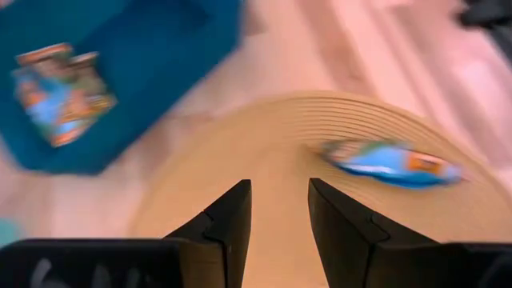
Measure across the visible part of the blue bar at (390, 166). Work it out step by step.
Actual size ≈ 3.9 cm
Edge pixels: (386, 183), (398, 141)
Size in the image = sqrt((398 - 386)^2 + (183 - 141)^2) = 44 px
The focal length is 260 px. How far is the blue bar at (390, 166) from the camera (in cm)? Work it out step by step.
Depth = focal length * actual size / size in the image = 260 * 3.9 / 44 = 23.0 cm
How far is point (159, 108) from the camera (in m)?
0.266
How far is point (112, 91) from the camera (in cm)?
29.8
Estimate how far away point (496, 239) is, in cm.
21.8
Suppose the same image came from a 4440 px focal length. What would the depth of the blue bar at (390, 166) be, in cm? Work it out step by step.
Depth = focal length * actual size / size in the image = 4440 * 3.9 / 44 = 393.5 cm
